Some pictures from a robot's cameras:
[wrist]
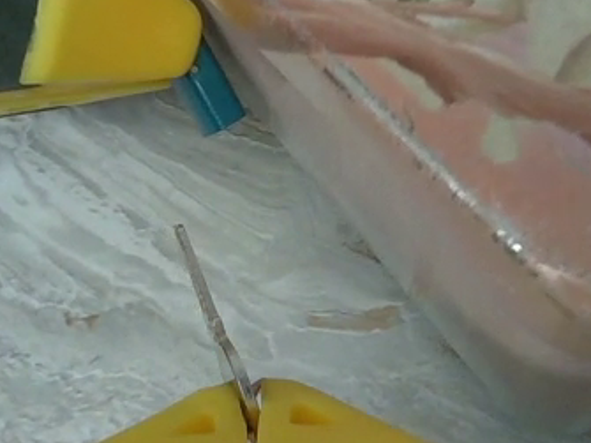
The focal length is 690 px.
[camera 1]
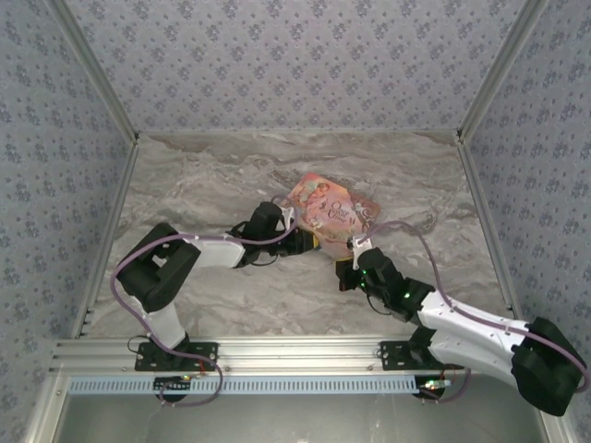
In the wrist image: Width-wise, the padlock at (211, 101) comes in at 0.4 inches.
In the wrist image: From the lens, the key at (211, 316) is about 7.4 inches away.
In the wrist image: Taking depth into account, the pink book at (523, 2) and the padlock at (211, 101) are 3.0 inches apart.
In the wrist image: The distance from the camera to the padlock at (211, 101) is 6.0 inches.
